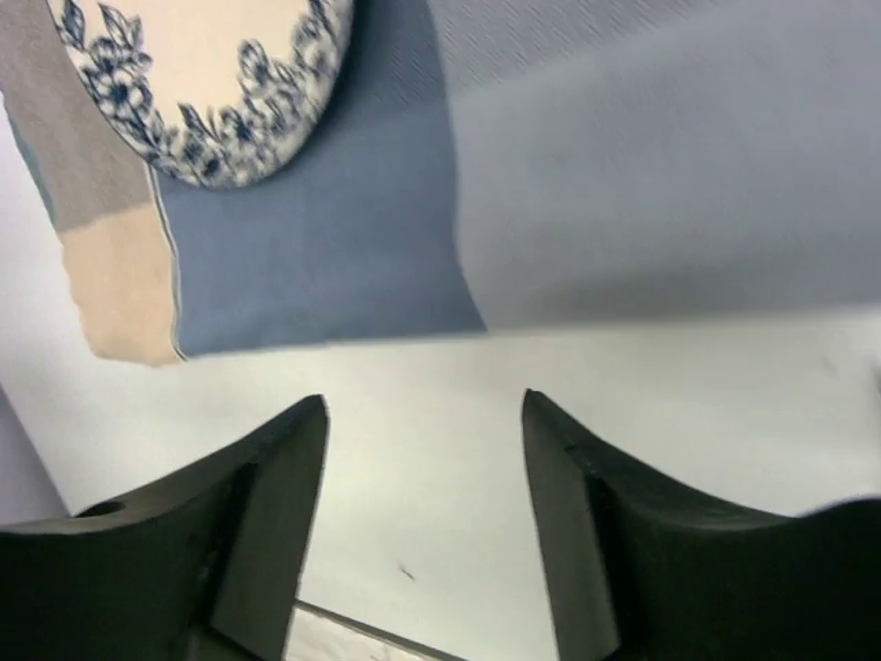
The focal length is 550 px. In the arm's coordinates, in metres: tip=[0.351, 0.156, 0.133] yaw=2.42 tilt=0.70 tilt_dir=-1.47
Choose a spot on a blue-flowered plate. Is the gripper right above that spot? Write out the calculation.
Blue-flowered plate: pixel (215, 88)
Going straight down, the gripper lands at: (555, 296)
Error right in the picture ~ -0.185 m
Error up in the picture ~ 0.082 m
Picture right, in the arm's axes = (cos(yaw), sin(yaw)) = (cos(2.42), sin(2.42)) = (-0.751, 0.661)
Picture up, in the arm's axes = (-sin(yaw), cos(yaw)) = (-0.661, -0.751)
Move = error right * picture right + error up * picture up = -0.185 * (-0.751, 0.661) + 0.082 * (-0.661, -0.751) = (0.085, -0.184) m
New position = tip + move = (0.351, 0.156) + (0.085, -0.184) = (0.436, -0.028) m
Distance to move = sqrt(0.085**2 + (-0.184)**2) = 0.203 m
Lined up (within 0.02 m)? 0.203 >= 0.02, so no
